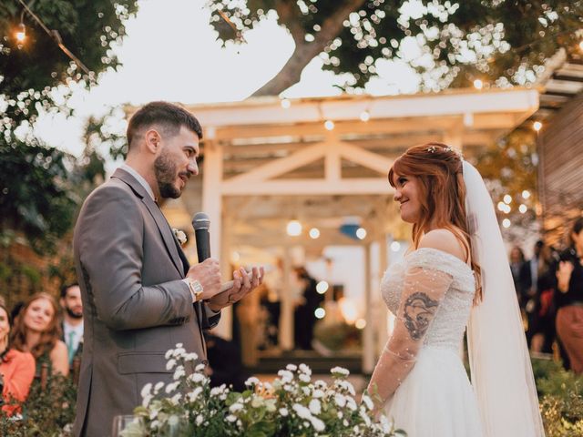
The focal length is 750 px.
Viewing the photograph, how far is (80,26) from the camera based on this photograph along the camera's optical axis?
5062mm

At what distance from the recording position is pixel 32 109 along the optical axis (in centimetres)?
533

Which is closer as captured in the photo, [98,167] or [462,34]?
[462,34]

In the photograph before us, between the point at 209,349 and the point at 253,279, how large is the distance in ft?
14.8

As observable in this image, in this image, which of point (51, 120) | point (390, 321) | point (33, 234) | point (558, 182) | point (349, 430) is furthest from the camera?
point (390, 321)

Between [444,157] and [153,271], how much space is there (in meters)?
1.45

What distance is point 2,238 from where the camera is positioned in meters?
8.34

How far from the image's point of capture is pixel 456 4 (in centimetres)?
620

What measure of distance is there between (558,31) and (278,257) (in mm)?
16548

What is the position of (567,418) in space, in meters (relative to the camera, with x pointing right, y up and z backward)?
(1.68, -1.21, -4.58)

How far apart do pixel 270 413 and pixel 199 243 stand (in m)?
0.97

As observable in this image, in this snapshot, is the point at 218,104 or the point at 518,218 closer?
the point at 218,104

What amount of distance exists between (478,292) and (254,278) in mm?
1156

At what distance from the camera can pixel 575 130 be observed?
385 inches

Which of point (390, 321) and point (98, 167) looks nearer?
point (98, 167)

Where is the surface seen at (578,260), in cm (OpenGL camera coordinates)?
(256, -38, -672)

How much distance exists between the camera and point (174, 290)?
2.70 meters

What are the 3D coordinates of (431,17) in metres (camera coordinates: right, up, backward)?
(1.20, 1.72, -6.47)

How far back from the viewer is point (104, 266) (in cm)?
258

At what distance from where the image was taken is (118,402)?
268 cm

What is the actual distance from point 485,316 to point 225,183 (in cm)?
564

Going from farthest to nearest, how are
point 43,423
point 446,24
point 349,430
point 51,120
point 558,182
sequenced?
point 558,182
point 446,24
point 51,120
point 43,423
point 349,430

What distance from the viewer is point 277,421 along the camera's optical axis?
226 cm
